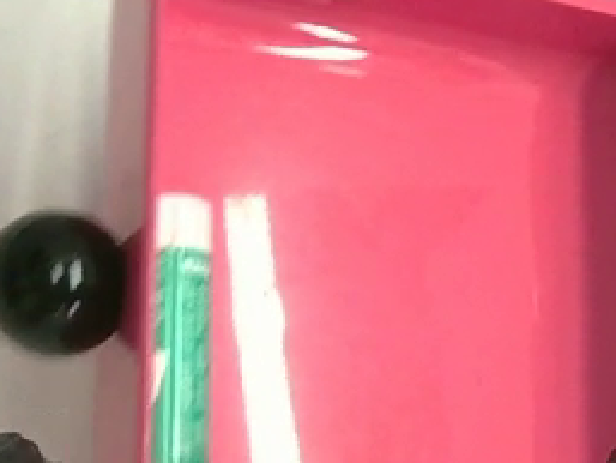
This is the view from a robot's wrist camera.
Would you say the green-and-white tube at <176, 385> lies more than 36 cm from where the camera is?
No
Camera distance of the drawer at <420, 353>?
25.5 cm or so.
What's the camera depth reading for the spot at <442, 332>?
I'd estimate 25.9 cm.
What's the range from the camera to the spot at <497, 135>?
Somewhere near 27.9 cm.
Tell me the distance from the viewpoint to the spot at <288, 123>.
25.3 cm or so.
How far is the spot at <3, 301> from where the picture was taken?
Its depth is about 20.3 cm.
